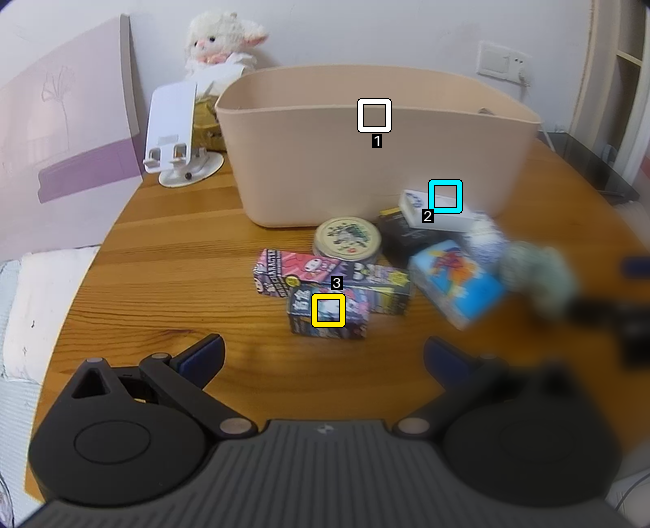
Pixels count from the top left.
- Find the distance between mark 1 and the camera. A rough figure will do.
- From the lens, mark 1 is about 18 cm away.
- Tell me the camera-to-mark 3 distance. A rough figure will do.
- Mark 3 is at a depth of 19 cm.
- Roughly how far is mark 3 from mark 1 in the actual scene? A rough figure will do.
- Measured point to point, mark 3 and mark 1 are 13 cm apart.
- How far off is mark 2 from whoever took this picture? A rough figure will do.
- In camera coordinates, mark 2 has a depth of 25 cm.
